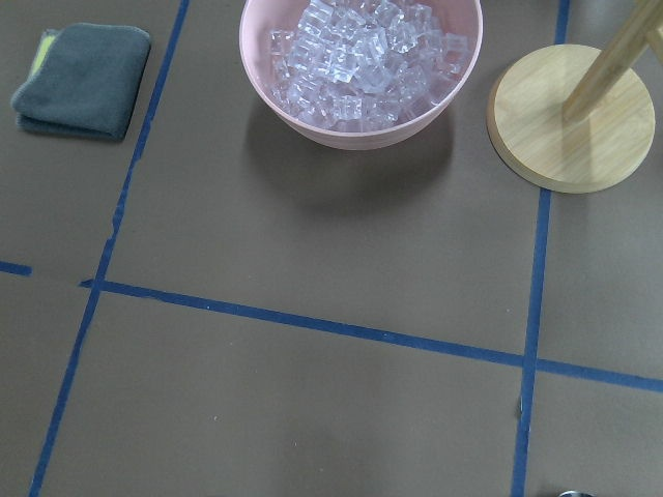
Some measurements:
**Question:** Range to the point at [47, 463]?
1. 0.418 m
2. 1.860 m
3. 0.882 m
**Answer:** 1. 0.418 m

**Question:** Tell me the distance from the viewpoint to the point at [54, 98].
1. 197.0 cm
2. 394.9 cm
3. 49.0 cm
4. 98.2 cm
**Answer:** 3. 49.0 cm

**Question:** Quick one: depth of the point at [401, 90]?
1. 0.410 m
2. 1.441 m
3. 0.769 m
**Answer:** 1. 0.410 m

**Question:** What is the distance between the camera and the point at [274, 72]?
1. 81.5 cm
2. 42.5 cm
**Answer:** 2. 42.5 cm

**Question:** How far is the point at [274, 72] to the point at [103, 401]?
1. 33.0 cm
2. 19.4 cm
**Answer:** 1. 33.0 cm

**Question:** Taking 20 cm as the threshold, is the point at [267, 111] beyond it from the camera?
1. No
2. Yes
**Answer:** 2. Yes

